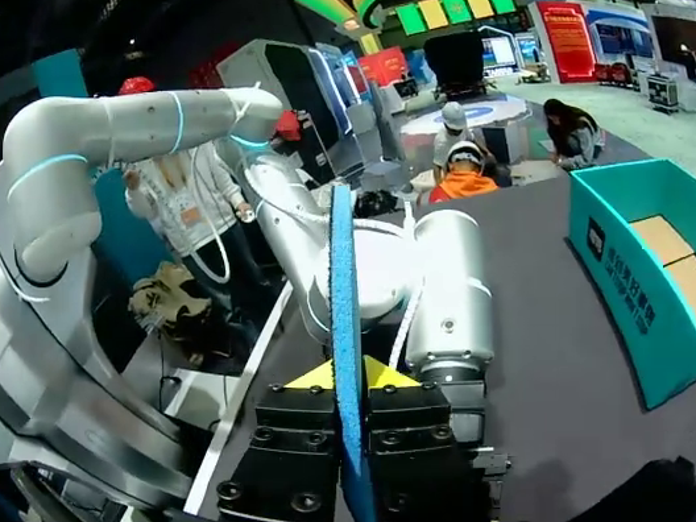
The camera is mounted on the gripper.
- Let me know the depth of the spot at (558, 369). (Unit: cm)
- about 26.6 cm
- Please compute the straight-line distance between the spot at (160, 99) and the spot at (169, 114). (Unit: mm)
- about 28 mm
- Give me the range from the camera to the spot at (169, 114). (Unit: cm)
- about 28.9 cm
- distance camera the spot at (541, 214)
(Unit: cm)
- about 51.5 cm
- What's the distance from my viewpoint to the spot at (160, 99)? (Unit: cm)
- about 27.2 cm
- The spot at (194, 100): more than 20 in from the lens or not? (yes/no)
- no
